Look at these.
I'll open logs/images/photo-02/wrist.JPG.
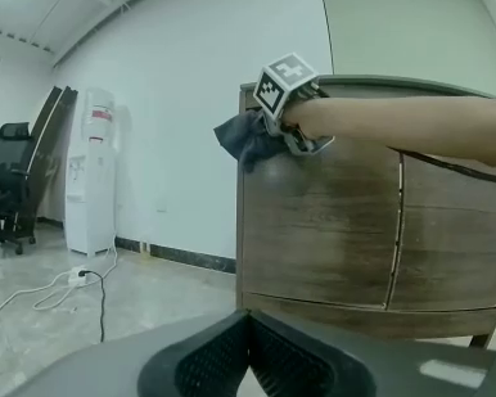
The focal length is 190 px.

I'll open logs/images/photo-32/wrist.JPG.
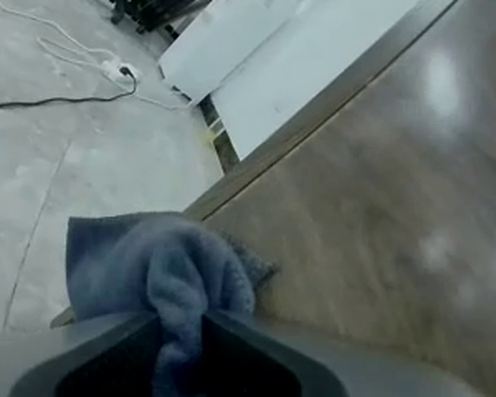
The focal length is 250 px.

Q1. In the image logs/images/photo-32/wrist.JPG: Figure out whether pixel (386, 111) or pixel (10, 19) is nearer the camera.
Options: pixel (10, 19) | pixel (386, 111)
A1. pixel (386, 111)

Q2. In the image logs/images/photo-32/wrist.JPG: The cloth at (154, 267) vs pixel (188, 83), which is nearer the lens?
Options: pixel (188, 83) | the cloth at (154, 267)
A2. the cloth at (154, 267)

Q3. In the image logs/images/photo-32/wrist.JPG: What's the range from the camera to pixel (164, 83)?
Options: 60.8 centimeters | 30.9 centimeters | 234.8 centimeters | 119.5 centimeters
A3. 119.5 centimeters

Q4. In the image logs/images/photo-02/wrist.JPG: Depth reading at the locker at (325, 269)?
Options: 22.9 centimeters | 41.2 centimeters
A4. 41.2 centimeters

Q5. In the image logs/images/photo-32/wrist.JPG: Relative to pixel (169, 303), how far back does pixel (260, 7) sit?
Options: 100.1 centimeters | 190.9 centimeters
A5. 100.1 centimeters

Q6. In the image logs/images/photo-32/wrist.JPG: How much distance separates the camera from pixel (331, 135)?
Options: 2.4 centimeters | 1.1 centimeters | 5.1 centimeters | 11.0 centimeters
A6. 11.0 centimeters

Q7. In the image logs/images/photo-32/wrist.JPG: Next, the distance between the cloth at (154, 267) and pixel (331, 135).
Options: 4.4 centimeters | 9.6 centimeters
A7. 9.6 centimeters

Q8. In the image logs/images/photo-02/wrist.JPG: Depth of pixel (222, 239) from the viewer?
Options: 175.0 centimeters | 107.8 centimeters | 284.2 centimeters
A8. 107.8 centimeters

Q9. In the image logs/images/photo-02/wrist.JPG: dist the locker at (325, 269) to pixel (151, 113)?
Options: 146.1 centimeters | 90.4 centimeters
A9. 146.1 centimeters

